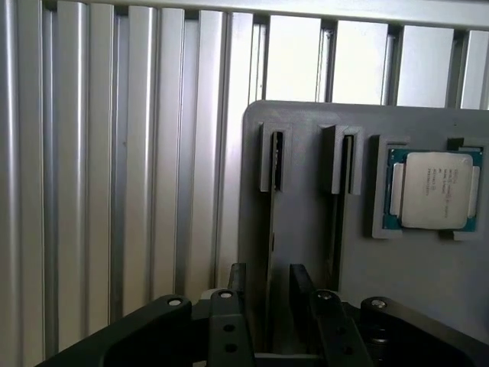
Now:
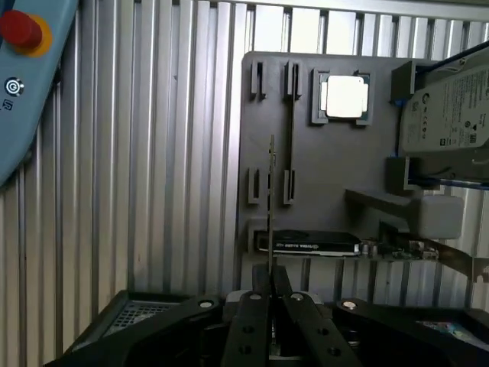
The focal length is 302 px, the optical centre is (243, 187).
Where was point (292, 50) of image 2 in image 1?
[335, 99]
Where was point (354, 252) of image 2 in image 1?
out of view
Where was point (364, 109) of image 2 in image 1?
[471, 214]
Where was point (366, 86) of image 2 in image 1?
[476, 170]
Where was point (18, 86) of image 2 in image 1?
out of view
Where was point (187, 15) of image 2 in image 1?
[143, 36]
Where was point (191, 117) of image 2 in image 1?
[152, 217]
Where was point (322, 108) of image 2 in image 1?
[393, 212]
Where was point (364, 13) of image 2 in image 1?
[468, 29]
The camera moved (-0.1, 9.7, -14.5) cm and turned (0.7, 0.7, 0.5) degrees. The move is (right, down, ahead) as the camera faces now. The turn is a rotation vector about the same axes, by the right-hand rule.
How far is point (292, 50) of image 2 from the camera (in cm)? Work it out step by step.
In image 1: (335, 99)
Lens distortion: small
Without the rotation = (335, 99) rotated by (-0.7, -0.7, -0.5) degrees = (330, 103)
Shift in y = 103 - 50 = 53 px
Pixels from centre = 103 - 187 = -84 px
Depth = (focal length × move down - pixels from centre × move ahead) / shift = (302 × 9.7 - (-84) × (-14.5)) / 53 = (2929.4 - 1218) / 53 = 1711.4 / 53 = 32.3 cm
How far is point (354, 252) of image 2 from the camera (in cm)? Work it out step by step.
In image 1: out of view, so can't triangulate
Estimated depth ≈ 26.1 cm
